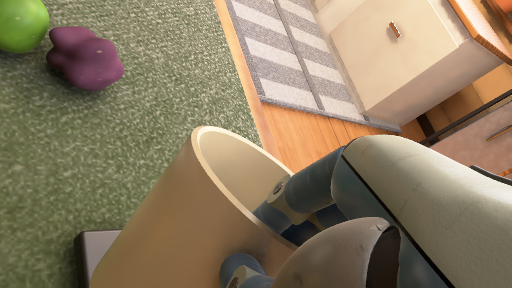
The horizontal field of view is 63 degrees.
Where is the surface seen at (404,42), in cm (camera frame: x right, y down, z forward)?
(91.5, -62.6, 255.7)

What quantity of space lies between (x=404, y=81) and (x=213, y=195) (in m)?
2.584

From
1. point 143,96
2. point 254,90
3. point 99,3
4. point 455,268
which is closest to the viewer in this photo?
point 455,268

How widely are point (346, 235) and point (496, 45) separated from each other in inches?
111.94

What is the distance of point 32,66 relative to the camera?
41.5 cm

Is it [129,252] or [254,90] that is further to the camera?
[254,90]

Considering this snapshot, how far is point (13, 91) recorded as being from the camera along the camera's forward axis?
388 millimetres

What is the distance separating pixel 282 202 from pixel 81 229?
0.277 m

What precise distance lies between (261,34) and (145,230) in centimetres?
237.3

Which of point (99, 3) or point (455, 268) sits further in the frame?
point (99, 3)

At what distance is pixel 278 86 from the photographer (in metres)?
2.262

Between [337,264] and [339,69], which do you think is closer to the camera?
[337,264]

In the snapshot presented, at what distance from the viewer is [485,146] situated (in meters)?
2.438

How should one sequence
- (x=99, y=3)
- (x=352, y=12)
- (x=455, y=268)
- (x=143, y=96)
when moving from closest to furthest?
(x=455, y=268), (x=143, y=96), (x=99, y=3), (x=352, y=12)

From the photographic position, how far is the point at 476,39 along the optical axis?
2.268 metres

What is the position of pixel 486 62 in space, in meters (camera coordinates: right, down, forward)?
(1.459, -0.516, 2.626)

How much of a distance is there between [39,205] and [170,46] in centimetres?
29.9

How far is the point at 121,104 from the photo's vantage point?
464 mm

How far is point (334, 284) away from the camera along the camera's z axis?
0.077m

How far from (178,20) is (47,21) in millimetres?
244

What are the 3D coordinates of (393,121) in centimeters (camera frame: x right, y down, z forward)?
(100.8, -16.5, 304.2)

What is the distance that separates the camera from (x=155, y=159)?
17.94 inches

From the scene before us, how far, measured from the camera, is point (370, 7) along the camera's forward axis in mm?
2758
